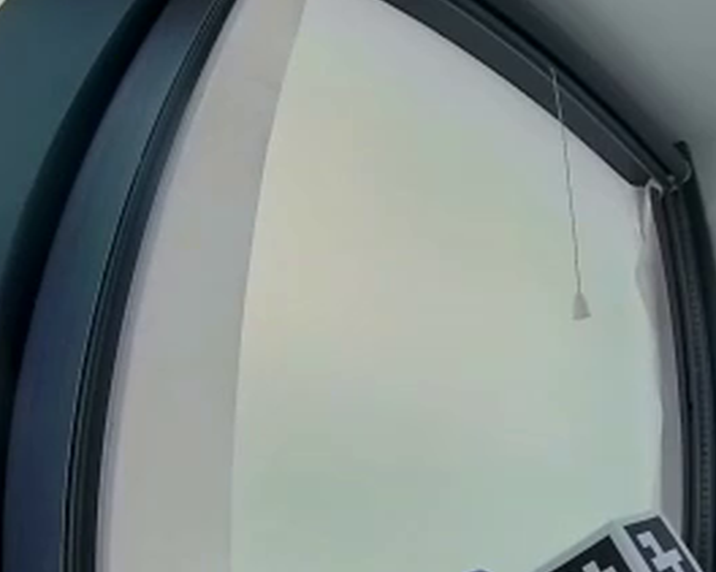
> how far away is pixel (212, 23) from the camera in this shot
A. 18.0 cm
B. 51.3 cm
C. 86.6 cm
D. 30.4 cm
D. 30.4 cm
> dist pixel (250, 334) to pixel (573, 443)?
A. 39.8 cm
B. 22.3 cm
A. 39.8 cm
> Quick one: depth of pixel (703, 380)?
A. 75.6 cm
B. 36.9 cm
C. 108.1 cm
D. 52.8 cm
D. 52.8 cm
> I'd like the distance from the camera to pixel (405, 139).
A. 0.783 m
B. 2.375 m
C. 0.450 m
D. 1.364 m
C. 0.450 m
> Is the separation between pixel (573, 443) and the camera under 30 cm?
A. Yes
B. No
B. No
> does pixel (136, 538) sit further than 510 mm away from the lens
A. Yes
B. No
B. No
